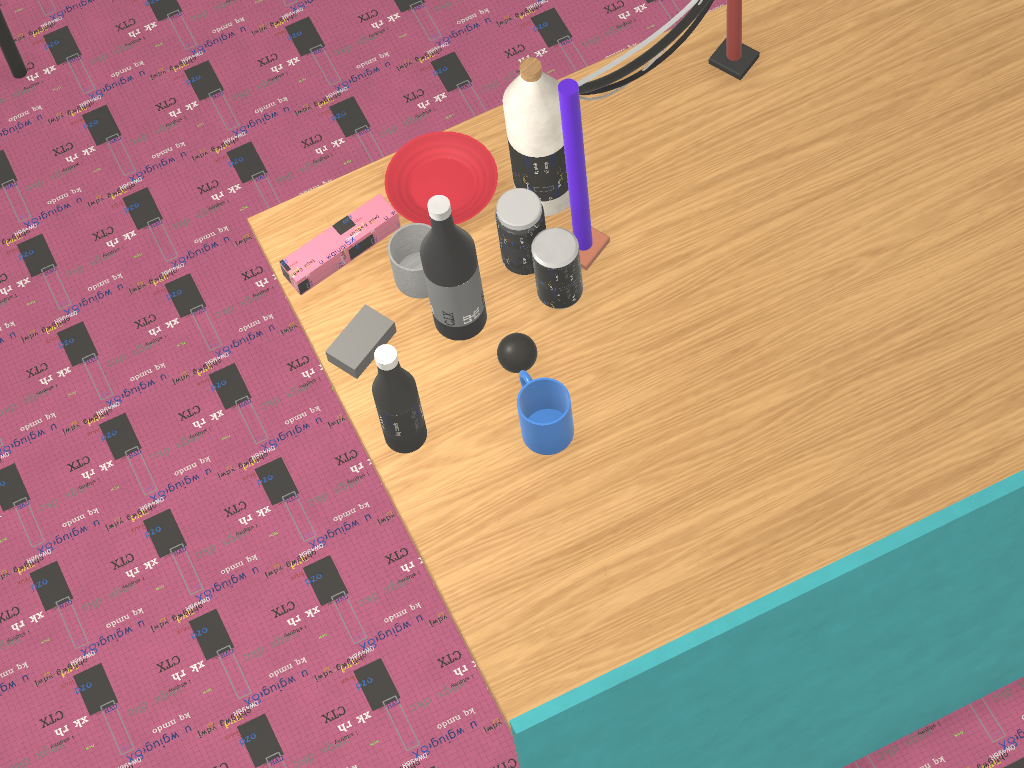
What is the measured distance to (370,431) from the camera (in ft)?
11.165

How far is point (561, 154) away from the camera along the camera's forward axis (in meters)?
3.429

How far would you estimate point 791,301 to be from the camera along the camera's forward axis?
344.9 cm

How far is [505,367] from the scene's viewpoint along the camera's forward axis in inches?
133.88

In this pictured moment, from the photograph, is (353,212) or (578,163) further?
(353,212)

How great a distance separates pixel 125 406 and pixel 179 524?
0.251 meters

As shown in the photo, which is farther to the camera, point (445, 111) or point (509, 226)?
point (445, 111)

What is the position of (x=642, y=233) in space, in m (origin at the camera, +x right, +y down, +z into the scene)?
(0.188, -0.217, 3.521)

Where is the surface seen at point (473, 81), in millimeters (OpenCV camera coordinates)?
(-70, -552, 4457)

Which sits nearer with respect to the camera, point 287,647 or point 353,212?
point 353,212

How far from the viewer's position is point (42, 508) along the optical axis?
4.112m

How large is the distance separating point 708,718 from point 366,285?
0.789 m

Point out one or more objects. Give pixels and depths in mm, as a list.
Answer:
- plate (441, 173): 3591 mm
- block (360, 341): 3440 mm

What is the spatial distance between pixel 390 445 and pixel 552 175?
0.449 metres

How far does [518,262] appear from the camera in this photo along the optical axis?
3.467 m

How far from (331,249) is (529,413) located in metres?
0.385

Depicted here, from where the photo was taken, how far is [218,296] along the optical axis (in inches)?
168.59

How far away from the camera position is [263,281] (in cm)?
429.0
